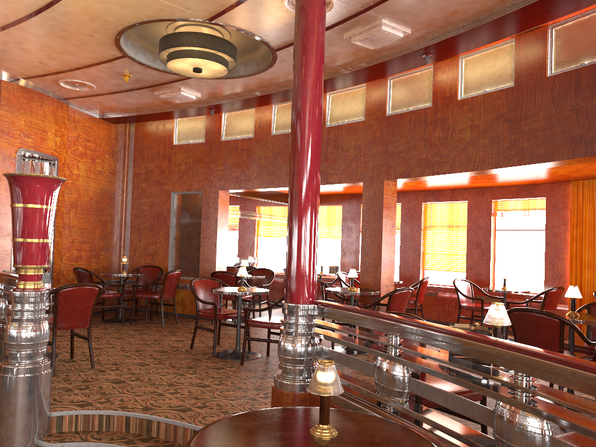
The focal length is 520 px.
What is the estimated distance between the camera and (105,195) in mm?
8501

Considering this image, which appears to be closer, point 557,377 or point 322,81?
point 557,377

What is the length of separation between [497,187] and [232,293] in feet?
16.0

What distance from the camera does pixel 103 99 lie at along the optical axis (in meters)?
7.36

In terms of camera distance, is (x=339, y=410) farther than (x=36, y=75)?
No

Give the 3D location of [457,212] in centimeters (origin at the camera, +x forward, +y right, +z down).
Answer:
(858, 265, -30)

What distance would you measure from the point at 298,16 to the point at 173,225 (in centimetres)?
584

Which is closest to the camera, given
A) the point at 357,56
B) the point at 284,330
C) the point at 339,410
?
the point at 339,410

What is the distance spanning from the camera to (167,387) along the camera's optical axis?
429 centimetres

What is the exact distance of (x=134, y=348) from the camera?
5.79 metres

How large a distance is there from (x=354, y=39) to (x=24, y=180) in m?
3.10

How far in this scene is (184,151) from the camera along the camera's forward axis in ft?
28.0

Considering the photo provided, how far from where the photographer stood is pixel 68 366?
4.87 metres

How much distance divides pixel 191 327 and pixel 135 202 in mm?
2748

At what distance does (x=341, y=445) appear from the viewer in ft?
5.60

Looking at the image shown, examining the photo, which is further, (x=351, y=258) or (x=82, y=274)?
(x=351, y=258)

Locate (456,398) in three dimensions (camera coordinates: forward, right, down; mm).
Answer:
(2245, 687, 732)

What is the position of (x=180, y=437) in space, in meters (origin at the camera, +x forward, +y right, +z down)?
(3.46, -0.79, 1.39)

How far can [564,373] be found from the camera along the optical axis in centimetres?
169

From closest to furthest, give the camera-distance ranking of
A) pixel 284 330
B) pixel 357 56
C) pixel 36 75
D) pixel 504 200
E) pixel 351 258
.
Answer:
pixel 284 330 < pixel 357 56 < pixel 36 75 < pixel 504 200 < pixel 351 258

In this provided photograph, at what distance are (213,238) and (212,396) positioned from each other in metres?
4.28

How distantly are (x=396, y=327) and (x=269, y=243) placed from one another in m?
7.20

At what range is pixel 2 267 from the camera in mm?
6463
